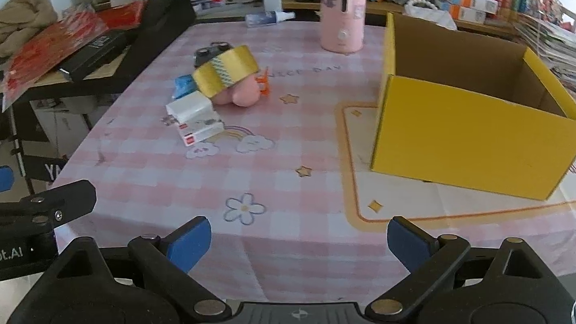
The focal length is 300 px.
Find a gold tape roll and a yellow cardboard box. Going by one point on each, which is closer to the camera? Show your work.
Gold tape roll: pixel (233, 65), depth: about 37.1 cm
Yellow cardboard box: pixel (473, 111), depth: about 23.6 cm
Depths: 23.6 < 37.1
Answer: yellow cardboard box
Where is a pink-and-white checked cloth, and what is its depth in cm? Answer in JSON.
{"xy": [267, 183], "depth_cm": 30.9}
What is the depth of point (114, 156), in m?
0.338
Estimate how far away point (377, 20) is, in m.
0.705
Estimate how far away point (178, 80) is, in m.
0.433
